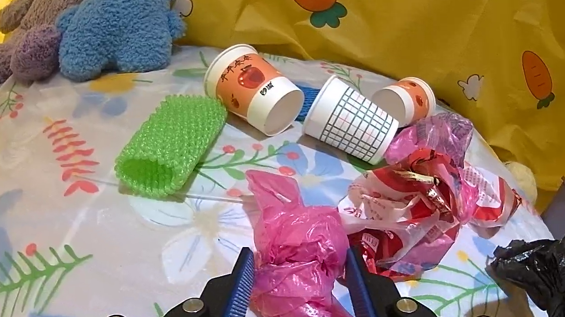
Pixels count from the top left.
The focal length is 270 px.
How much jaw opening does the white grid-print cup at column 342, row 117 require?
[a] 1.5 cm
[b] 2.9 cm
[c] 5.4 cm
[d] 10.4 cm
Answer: c
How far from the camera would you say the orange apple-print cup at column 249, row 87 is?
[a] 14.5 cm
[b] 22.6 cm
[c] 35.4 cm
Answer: b
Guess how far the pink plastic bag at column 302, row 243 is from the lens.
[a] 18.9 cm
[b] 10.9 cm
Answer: b
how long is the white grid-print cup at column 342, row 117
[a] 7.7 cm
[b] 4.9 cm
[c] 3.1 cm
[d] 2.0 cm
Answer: a
